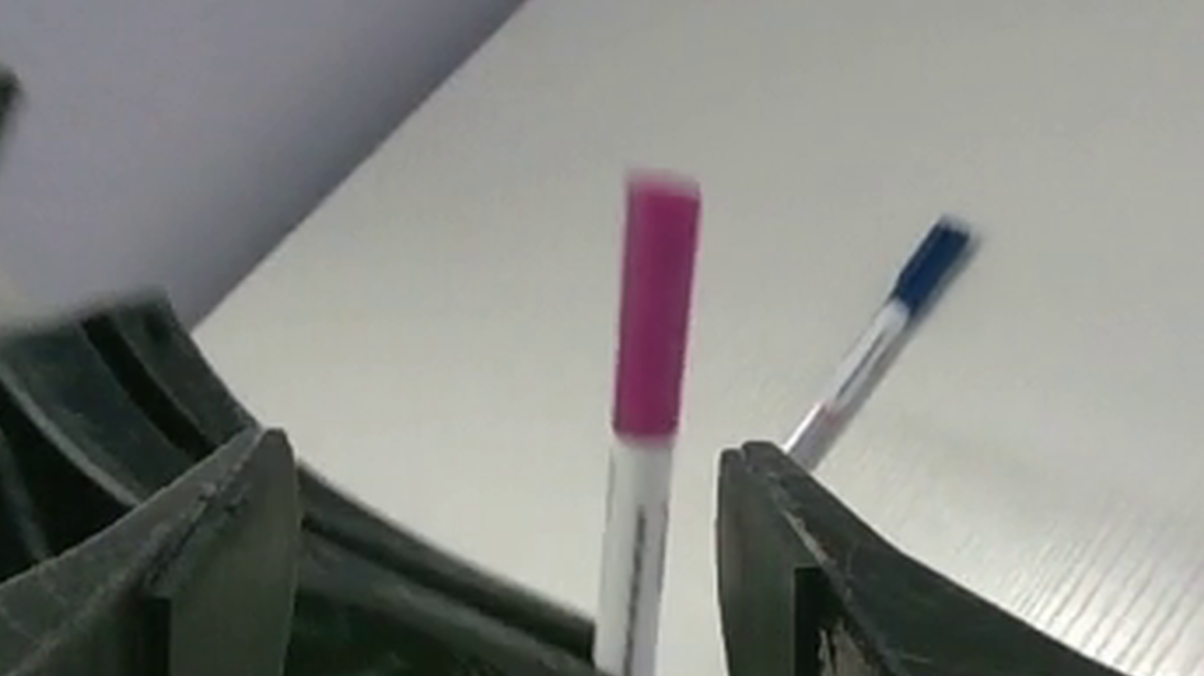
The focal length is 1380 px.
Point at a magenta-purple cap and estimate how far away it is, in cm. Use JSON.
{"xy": [663, 204], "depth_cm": 21.0}
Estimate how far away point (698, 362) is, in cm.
52.4
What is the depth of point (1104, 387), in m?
0.43
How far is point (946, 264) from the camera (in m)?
0.49
